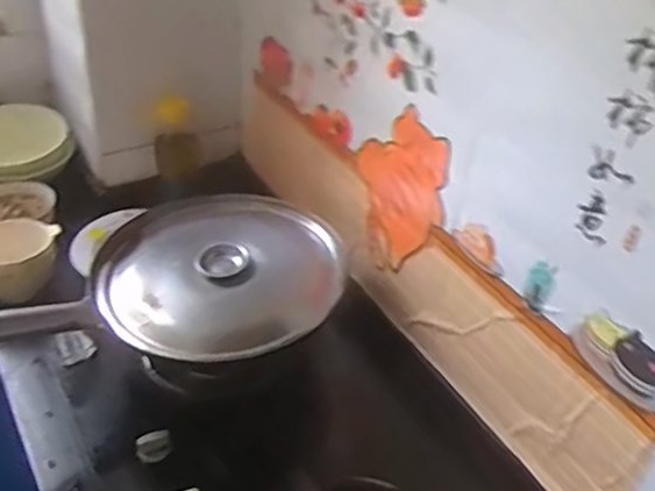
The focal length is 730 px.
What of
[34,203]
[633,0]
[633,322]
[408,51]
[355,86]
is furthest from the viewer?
[34,203]

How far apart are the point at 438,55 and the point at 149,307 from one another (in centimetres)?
49.7

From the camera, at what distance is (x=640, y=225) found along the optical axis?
0.68 meters

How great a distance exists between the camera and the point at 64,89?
51.55 inches

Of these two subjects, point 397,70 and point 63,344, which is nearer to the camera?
point 397,70

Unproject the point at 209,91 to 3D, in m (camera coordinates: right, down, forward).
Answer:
(-0.213, -0.280, 1.326)

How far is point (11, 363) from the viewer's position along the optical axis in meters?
1.07

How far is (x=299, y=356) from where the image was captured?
3.553 ft

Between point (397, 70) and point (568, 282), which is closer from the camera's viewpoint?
point (568, 282)

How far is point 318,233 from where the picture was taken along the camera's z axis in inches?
41.16

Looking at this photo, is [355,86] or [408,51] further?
[355,86]

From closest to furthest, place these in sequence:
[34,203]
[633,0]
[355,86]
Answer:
[633,0], [355,86], [34,203]

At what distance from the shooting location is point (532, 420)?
90.1cm

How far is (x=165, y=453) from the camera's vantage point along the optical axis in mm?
937

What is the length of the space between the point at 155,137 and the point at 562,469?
0.84 metres

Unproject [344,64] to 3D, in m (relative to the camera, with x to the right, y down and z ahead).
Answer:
(0.024, -0.251, 1.016)

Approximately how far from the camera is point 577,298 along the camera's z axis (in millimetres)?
771

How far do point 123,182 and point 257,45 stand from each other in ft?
1.20

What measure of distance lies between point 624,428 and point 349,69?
570 mm

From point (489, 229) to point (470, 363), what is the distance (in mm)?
197

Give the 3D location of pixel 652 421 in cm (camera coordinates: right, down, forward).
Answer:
(32.2, 17.5, 73.1)

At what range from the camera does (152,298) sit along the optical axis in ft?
3.22

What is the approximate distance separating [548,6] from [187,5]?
2.359 feet
